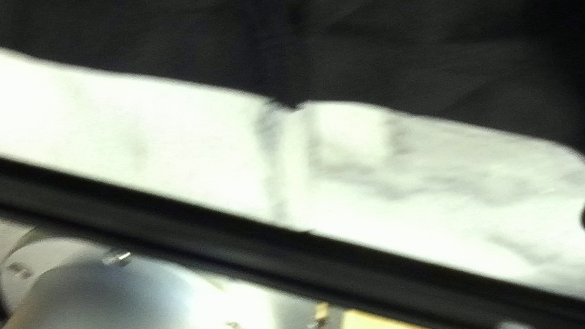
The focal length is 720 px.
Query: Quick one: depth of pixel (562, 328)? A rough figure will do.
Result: About 10 in from the camera.
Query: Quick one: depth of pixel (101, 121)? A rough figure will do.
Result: About 10 in from the camera.
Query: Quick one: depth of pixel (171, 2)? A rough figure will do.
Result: About 8 in from the camera.
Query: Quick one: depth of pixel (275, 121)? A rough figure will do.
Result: About 10 in from the camera.
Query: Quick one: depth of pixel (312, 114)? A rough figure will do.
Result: About 9 in from the camera.
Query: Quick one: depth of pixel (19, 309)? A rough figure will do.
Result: About 12 in from the camera.
